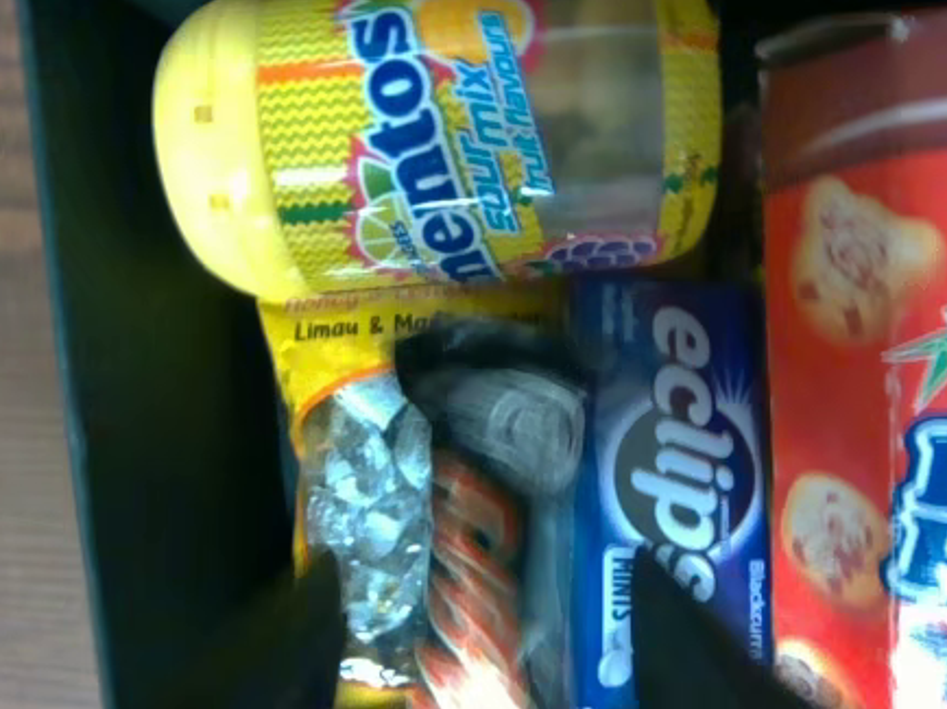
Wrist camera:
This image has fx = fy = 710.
How much approach distance remains between the fingertips and the blue packet? Roughly is fine. -> 32 millimetres
What distance lies between the container at pixel [446, 127] and the tips of the gripper? Roughly is fine. -> 72 millimetres
Is the blue packet positioned to the left or right of the gripper in this frame? -> right
